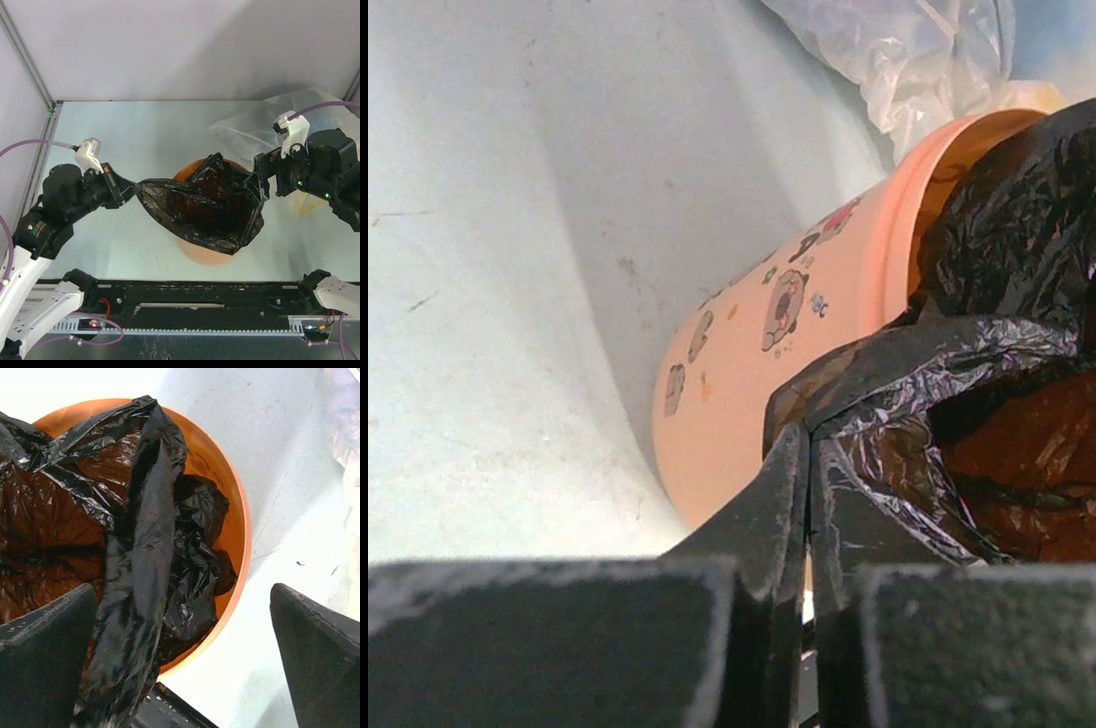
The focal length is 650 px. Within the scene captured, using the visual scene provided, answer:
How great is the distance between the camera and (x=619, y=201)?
0.440m

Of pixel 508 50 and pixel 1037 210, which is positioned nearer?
pixel 1037 210

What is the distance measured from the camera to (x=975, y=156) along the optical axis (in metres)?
0.265

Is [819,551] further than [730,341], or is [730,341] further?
[730,341]

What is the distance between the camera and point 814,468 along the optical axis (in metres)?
0.115

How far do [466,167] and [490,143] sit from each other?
2.2cm

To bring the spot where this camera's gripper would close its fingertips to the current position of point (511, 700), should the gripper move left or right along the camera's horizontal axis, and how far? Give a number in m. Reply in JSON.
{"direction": "left", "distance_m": 0.029}

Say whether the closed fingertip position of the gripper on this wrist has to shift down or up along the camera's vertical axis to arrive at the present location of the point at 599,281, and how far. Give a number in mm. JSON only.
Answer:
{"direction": "up", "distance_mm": 70}

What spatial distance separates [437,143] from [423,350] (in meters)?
0.120

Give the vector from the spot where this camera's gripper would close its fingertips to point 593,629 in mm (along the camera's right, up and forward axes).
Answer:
(-25, 5, -115)

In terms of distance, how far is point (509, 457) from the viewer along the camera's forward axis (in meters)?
0.379

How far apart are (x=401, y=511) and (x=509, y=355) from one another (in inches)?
3.81

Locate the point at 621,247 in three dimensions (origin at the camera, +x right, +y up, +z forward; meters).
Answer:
(-0.070, 0.075, 0.436)

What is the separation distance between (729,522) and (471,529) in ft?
1.020

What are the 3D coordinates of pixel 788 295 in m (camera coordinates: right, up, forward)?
(0.025, 0.029, 0.279)

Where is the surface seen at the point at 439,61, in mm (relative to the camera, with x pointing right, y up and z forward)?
(-166, 175, 400)

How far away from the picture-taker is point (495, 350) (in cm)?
38.5

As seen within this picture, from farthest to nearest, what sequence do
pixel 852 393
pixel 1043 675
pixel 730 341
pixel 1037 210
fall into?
pixel 730 341 → pixel 1037 210 → pixel 852 393 → pixel 1043 675

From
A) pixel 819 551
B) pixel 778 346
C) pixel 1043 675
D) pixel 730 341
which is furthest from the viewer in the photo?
pixel 730 341

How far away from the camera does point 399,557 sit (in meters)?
0.345

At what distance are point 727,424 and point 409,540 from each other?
173mm

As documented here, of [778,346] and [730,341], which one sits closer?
[778,346]

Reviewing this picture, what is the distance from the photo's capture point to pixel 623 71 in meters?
0.460

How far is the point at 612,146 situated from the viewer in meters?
0.446

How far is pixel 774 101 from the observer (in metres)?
0.527

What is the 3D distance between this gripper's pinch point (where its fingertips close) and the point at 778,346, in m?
0.130

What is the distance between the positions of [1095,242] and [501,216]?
324 mm
